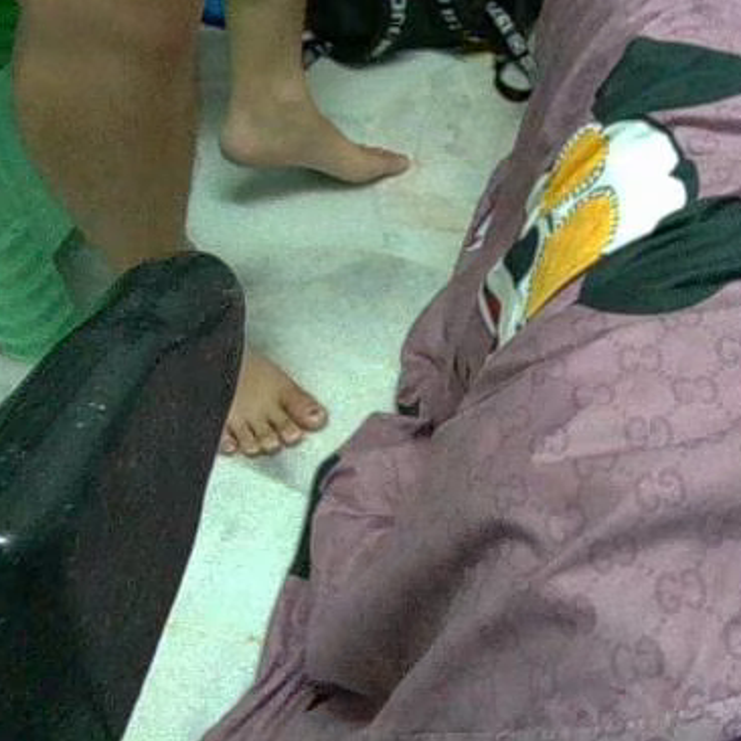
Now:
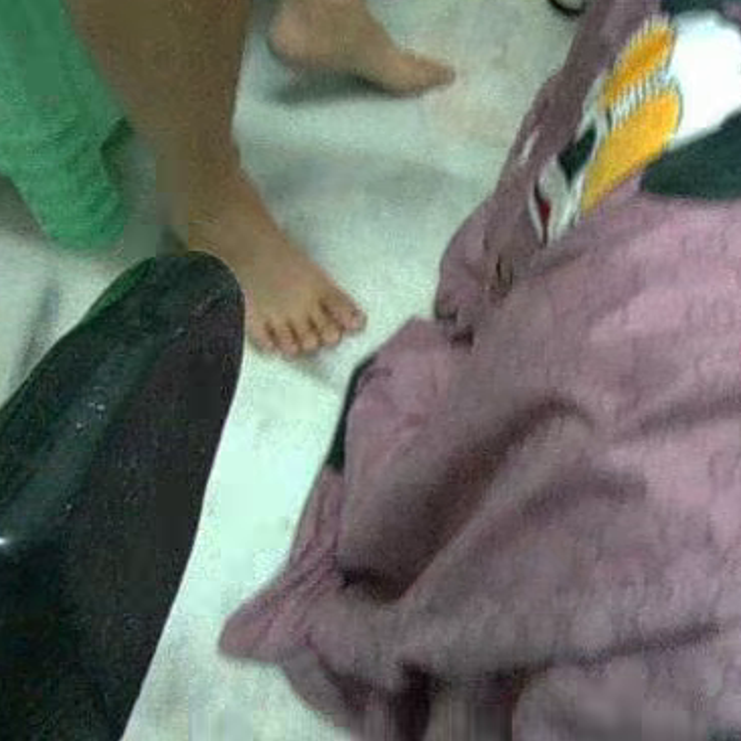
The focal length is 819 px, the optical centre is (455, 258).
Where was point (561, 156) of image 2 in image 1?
[507, 258]
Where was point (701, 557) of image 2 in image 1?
[653, 688]
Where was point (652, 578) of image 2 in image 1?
[606, 712]
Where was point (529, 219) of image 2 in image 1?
[481, 317]
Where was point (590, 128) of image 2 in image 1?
[532, 232]
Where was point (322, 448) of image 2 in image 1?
[288, 554]
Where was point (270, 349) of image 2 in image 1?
[232, 451]
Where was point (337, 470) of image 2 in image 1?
[302, 579]
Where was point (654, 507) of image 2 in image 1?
[605, 636]
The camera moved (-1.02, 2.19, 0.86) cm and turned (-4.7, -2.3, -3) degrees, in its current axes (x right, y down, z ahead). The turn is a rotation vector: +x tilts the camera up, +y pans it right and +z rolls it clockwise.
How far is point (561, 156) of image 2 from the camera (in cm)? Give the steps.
Match in image 1: (507, 258)
Lens distortion: small
With the camera's turn undone = (507, 258) rotated by (4.7, 2.3, 3) degrees = (542, 194)
Disparity in y = 194 - 156 = 38 px
Pixels from centre = 194 - 258 = -64 px
Depth = (focal length * move down - pixels from centre * move ahead) / disparity = (819 * 2.19 - (-64) * 0.86) / 38 = (1793.61 - (-55.04)) / 38 = 1848.65 / 38 = 48.6 cm
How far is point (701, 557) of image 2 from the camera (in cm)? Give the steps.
Match in image 1: (653, 688)
Lens distortion: small
With the camera's turn undone = (653, 688) rotated by (4.7, 2.3, 3) degrees = (659, 620)
Disparity in y = 620 - 557 = 63 px
Pixels from centre = 620 - 258 = 362 px
Depth = (focal length * move down - pixels from centre * move ahead) / disparity = (819 * 2.19 - 362 * 0.86) / 63 = (1793.61 - 311.32) / 63 = 1482.29 / 63 = 23.5 cm
